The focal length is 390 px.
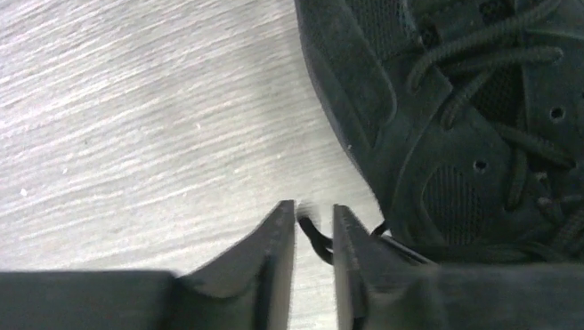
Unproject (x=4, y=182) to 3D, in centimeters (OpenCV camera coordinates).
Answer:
(-17.8, 1.1, 25.0)

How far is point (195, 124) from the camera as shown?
208mm

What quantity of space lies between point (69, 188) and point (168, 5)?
12.8cm

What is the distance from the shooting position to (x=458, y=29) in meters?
0.10

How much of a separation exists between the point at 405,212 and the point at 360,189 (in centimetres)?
7.1

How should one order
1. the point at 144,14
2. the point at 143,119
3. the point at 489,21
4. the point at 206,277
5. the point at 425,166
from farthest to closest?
the point at 143,119 → the point at 144,14 → the point at 425,166 → the point at 489,21 → the point at 206,277

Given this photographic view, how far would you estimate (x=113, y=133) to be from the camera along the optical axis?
22.1 cm

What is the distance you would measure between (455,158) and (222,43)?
127 mm

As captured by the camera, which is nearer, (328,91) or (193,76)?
(328,91)

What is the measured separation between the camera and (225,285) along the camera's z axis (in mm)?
73

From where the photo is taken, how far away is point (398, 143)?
0.413 feet

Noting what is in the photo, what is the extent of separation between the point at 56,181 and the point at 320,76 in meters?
0.19

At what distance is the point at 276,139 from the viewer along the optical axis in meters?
0.20

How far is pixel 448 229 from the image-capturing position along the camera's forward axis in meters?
0.12

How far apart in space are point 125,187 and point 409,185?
0.17 meters

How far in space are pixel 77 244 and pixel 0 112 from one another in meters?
0.09

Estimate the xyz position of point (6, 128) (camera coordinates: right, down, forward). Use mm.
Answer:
(-166, -21, 235)

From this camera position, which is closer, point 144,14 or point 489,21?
point 489,21

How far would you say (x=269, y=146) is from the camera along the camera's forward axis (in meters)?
0.20

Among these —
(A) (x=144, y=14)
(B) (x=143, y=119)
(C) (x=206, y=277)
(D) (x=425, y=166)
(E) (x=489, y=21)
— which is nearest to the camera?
(C) (x=206, y=277)

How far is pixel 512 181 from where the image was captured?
0.340ft

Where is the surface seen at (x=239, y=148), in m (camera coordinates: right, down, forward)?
(-0.027, -0.009, 0.208)

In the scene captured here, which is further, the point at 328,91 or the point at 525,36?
the point at 328,91
